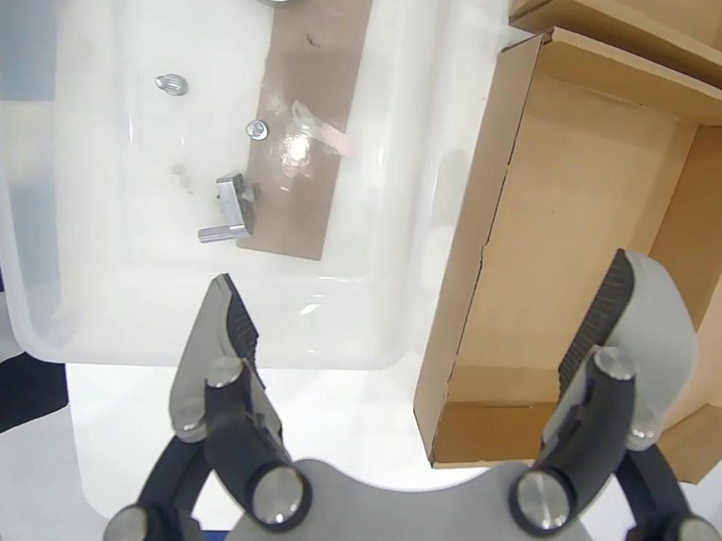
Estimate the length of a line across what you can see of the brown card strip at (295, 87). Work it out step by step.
True span ≈ 6.0 cm
Endpoints: (262, 81), (352, 99)
Span in pixels = √((352 - 262)² + (99 - 81)²) = 92 px
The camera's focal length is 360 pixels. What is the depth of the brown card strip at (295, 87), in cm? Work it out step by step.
Depth = focal length · true span / span in pixels = 360 · 6.0 / 92 = 23.5 cm
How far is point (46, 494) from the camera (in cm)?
105.2
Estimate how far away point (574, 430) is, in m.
0.070
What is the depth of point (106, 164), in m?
0.224
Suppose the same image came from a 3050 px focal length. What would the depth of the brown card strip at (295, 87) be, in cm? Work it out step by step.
Depth = focal length · true span / span in pixels = 3050 · 6.0 / 92 = 198.9 cm
